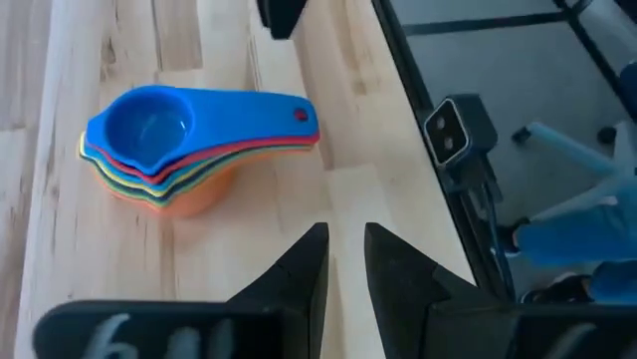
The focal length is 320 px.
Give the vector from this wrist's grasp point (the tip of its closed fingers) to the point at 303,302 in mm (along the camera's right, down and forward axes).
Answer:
(-13, 2, -52)

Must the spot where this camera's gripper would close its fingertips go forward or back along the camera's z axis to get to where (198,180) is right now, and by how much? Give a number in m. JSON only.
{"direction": "forward", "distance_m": 0.086}

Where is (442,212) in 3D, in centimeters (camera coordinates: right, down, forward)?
(10.1, 2.5, 26.7)

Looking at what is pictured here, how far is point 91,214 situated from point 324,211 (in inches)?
6.88

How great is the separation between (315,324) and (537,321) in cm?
4.1

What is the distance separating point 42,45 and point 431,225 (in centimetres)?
37.6

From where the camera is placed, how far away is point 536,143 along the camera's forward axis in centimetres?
139.3

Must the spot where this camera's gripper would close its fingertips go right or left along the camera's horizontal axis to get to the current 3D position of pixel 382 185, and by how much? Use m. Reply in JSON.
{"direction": "right", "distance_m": 0.042}

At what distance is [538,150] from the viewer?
137.7 cm

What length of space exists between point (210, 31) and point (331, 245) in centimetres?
23.7

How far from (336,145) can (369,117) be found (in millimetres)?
43

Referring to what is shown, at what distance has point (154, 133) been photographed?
19.7 centimetres

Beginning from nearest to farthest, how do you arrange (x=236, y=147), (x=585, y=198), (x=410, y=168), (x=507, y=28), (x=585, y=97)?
1. (x=236, y=147)
2. (x=410, y=168)
3. (x=585, y=198)
4. (x=585, y=97)
5. (x=507, y=28)

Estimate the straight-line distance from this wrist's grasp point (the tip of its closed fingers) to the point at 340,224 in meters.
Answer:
0.146

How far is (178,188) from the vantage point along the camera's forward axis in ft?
0.622

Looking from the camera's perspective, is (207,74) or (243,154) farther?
(207,74)

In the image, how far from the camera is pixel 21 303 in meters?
0.211

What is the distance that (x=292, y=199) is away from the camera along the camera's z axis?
0.846 feet

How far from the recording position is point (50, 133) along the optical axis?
25.7 centimetres

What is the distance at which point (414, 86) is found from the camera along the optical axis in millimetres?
312

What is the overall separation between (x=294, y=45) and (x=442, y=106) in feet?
0.514

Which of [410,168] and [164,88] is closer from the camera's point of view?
[164,88]

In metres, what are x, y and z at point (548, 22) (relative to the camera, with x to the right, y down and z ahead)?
(1.234, -0.862, 1.725)

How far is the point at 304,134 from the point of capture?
0.211 meters

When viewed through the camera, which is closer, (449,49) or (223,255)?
(223,255)

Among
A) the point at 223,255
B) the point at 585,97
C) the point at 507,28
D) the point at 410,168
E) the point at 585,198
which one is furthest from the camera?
the point at 507,28

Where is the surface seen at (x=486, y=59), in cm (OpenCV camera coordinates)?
(81.2, -60.1, 156.9)
